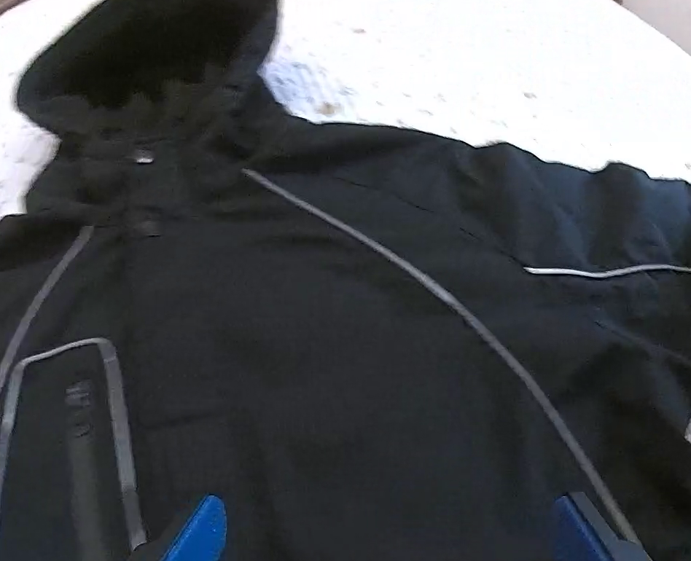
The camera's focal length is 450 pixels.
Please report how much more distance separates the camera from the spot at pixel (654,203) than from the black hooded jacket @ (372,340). Something like 7.2 centimeters.
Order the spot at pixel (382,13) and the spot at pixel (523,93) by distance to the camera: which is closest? I'd say the spot at pixel (523,93).
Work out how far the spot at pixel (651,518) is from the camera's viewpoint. I'd estimate 16.6 centimeters.
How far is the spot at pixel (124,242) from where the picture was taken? 26.0 centimeters.
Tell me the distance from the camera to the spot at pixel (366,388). The depth is 21.0 centimeters.
